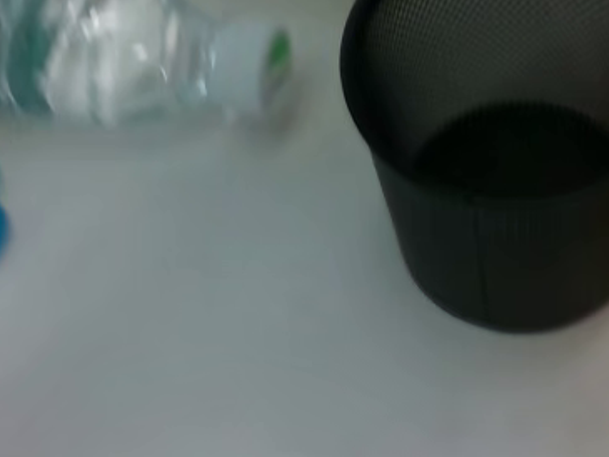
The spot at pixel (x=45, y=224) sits 14.1 inches from the camera.
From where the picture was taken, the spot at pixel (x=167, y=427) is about 12.6 inches away.
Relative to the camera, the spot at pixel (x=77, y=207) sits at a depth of 14.1 inches.
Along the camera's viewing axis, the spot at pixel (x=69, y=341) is 13.4 inches out.
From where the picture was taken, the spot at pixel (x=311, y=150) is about 13.8 inches away.
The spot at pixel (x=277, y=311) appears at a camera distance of 12.9 inches.
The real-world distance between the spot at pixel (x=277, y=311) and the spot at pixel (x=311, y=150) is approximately 2.3 inches.
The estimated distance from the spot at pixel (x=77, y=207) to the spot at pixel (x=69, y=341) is 1.9 inches.
